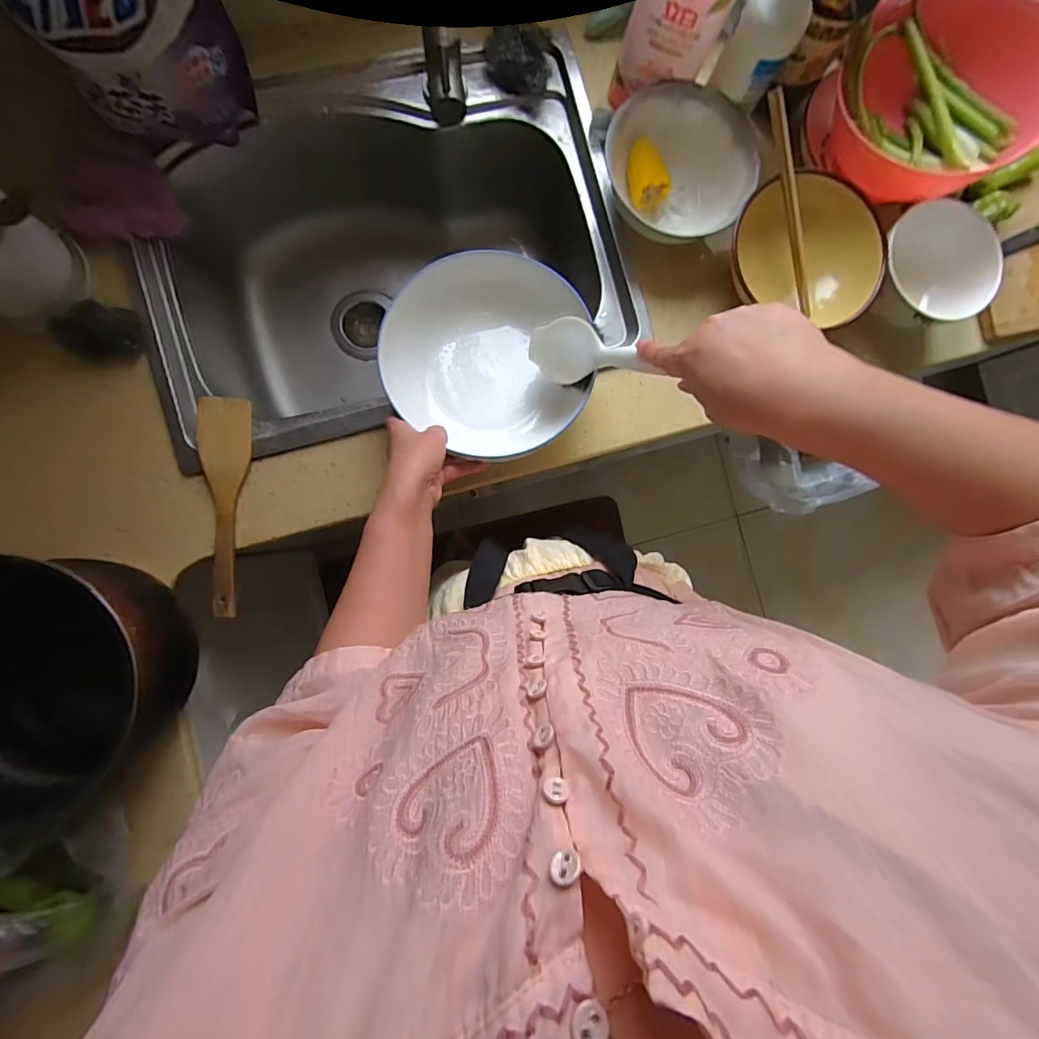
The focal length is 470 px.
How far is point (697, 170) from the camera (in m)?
0.52
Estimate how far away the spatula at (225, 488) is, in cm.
53.1
